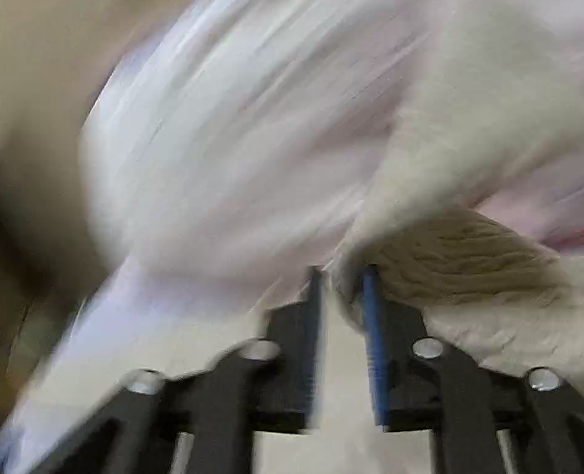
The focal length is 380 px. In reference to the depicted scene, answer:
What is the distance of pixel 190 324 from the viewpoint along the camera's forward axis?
415mm

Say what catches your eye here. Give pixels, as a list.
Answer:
- sweater (467, 154)

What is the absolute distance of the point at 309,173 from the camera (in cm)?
34.7

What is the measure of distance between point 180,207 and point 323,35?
0.245 m

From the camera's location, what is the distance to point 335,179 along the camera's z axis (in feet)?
1.119

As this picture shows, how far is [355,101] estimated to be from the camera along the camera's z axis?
312 millimetres

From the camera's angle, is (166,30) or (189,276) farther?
(189,276)

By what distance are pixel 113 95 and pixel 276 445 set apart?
0.461 m

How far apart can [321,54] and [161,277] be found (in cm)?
37.9

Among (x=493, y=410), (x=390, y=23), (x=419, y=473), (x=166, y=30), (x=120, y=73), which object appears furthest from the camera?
(x=120, y=73)

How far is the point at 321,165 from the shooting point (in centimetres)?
34.1

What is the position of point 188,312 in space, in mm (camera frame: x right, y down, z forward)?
(-124, 91, 433)

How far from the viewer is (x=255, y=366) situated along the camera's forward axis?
0.081m

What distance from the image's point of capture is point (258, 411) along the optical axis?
7.3 centimetres

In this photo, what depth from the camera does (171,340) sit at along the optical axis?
410 millimetres

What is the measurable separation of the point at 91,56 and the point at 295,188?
1.657 feet

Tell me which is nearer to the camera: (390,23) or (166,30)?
(390,23)

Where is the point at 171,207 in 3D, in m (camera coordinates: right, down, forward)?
(-0.142, -0.032, 0.428)
